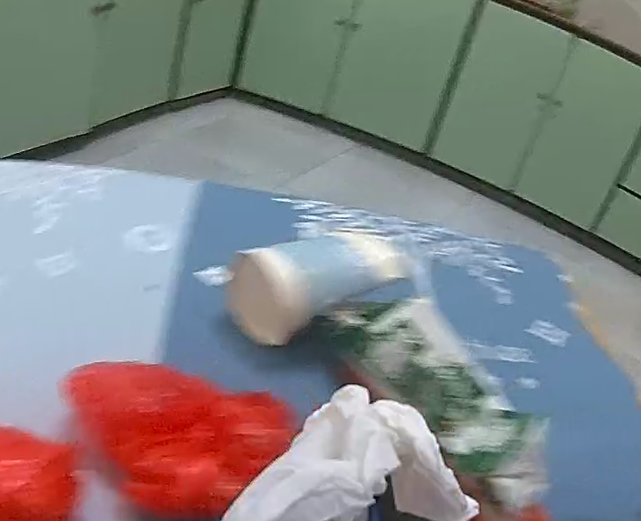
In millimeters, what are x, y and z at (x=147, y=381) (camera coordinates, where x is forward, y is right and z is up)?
(208, -71, -48)

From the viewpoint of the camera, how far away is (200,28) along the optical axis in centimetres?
197.8

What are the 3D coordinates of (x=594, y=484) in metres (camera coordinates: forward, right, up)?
(0.261, 0.158, -0.124)

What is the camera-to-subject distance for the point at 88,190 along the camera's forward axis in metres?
0.396

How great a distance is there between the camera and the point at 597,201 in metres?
1.892

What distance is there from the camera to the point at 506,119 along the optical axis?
1943mm

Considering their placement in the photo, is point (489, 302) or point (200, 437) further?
point (489, 302)

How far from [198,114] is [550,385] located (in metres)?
2.056

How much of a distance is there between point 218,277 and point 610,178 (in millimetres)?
1919

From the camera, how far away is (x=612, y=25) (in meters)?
2.043

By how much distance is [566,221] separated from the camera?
1.980 metres

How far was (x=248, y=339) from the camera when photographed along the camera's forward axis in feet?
0.982

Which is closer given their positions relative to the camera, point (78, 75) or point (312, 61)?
point (78, 75)

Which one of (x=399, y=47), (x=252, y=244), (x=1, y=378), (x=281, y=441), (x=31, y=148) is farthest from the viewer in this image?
(x=399, y=47)

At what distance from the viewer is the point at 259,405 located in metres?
0.185

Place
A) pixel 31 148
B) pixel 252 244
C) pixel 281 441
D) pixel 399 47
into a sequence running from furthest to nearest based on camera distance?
1. pixel 399 47
2. pixel 31 148
3. pixel 252 244
4. pixel 281 441

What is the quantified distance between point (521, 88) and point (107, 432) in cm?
200.4

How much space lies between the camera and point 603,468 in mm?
274

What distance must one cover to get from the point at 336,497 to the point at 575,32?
2048 mm

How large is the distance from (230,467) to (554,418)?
0.219 meters

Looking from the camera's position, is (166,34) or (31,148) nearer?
(31,148)

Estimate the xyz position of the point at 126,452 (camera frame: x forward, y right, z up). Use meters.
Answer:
(0.191, -0.076, -0.072)

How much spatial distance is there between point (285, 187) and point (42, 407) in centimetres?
151.9
